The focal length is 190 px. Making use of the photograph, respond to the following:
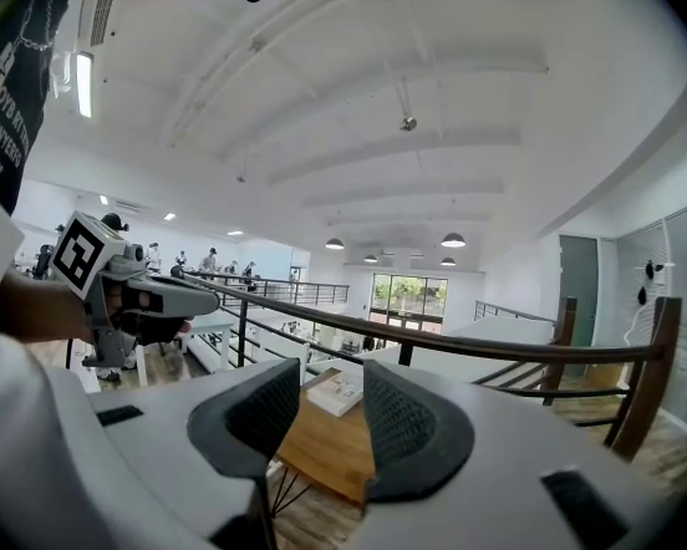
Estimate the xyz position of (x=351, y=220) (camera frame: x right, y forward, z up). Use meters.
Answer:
(0.300, 6.520, 1.922)

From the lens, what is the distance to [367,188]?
4960 millimetres

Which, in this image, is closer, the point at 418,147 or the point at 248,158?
the point at 418,147

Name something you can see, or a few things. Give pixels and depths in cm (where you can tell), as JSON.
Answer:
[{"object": "booklet", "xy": [339, 390], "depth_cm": 73.1}, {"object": "table", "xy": [329, 448]}]

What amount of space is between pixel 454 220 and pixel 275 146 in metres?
5.34

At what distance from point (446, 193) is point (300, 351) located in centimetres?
479.4

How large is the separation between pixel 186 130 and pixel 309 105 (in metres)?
2.29

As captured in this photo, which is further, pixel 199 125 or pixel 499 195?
pixel 499 195

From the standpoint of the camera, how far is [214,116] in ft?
7.14

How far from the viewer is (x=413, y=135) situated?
109.75 inches

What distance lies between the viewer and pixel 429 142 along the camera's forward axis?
9.314 feet

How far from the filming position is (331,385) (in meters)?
0.76

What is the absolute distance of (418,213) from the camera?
18.769 ft

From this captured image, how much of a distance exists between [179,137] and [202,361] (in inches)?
156.61

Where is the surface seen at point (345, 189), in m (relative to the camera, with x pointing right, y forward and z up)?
(0.075, 5.157, 2.472)

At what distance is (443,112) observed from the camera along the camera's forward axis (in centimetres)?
213.4

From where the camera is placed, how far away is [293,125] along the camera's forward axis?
2.50 meters

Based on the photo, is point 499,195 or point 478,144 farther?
point 499,195
